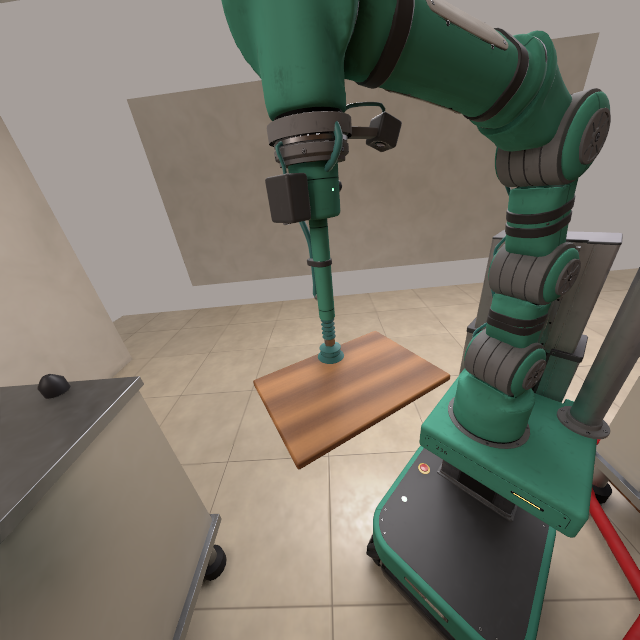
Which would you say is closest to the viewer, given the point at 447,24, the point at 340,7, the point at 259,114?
the point at 340,7

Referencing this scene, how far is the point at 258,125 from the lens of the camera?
359.9 centimetres

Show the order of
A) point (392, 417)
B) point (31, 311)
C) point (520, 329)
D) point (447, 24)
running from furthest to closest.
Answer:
1. point (31, 311)
2. point (392, 417)
3. point (520, 329)
4. point (447, 24)

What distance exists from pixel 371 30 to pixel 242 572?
158.0cm

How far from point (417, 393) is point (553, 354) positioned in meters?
0.614

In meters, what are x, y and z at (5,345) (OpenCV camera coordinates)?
(-2.026, 0.164, 1.647)

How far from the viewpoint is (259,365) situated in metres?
2.334

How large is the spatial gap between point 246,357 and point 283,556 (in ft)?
5.308

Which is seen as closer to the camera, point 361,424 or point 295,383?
point 361,424

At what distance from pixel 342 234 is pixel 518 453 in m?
4.097

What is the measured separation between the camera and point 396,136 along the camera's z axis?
0.250 meters

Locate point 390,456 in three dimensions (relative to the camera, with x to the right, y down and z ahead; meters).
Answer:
(0.398, 0.770, 1.443)

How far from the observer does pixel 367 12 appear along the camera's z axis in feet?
0.592

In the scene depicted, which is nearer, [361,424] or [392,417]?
[361,424]

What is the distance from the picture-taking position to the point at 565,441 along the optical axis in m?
0.565

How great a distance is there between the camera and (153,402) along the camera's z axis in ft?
6.698

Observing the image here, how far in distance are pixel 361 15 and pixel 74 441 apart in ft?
2.551

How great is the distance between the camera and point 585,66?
328.3 cm

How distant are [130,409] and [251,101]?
4.283 meters

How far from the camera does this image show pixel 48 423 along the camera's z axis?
57.1 centimetres

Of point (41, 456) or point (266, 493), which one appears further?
point (266, 493)

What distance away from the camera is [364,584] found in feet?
3.266

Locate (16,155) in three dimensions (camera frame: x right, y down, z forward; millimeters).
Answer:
(-2133, -1156, 1797)
